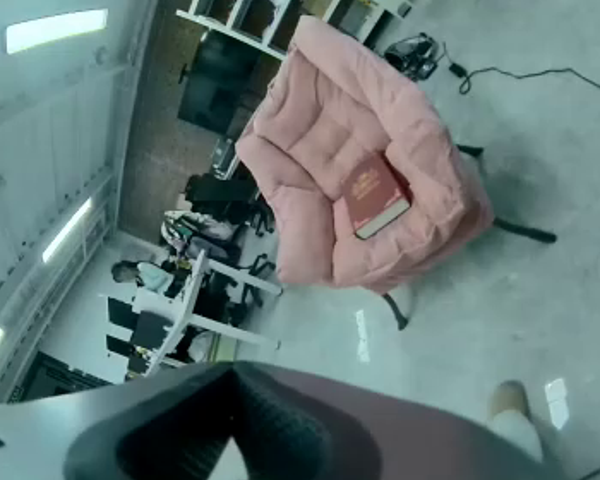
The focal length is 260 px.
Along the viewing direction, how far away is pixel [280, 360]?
66.6 in
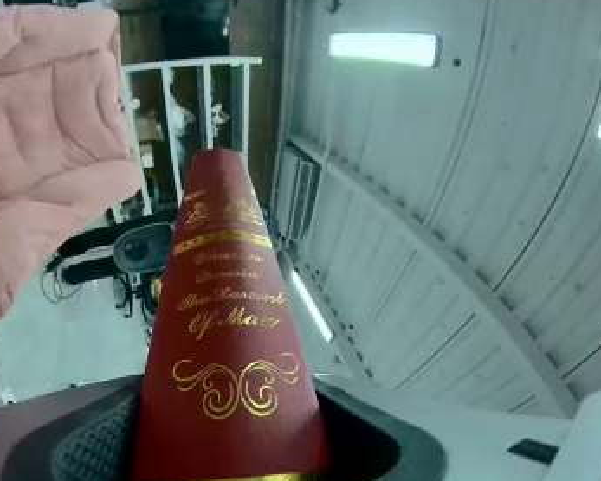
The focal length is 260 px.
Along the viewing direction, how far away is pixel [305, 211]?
139.4 in
